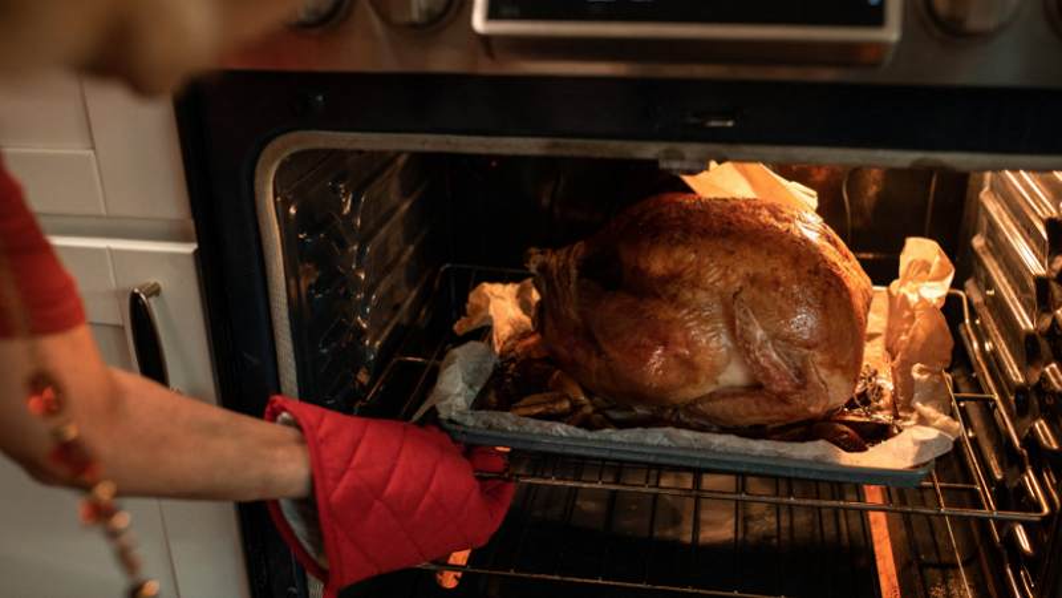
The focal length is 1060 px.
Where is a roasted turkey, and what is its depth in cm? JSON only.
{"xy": [709, 311], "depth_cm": 83.9}
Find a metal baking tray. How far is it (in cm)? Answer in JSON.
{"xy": [686, 456], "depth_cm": 81.5}
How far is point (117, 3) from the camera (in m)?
0.518
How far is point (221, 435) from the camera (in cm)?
64.4
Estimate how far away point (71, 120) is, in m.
0.733
